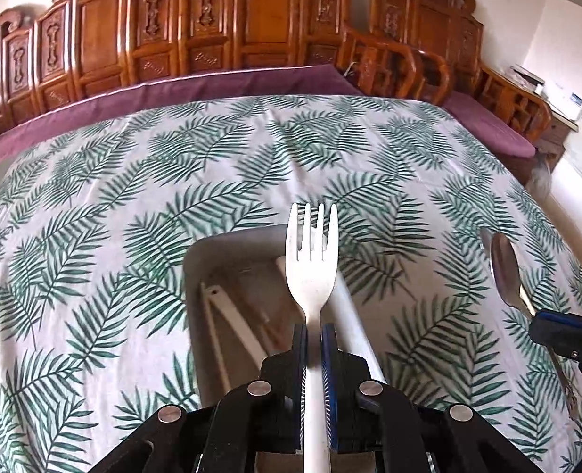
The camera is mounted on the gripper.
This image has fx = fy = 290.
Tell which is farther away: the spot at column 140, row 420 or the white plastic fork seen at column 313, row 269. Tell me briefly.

Looks like the spot at column 140, row 420.

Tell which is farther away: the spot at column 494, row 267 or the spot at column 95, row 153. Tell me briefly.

Looks like the spot at column 95, row 153.

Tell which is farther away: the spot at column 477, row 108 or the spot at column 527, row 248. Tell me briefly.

Looks like the spot at column 477, row 108.

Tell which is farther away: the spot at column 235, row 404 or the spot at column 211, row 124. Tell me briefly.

Looks like the spot at column 211, row 124.

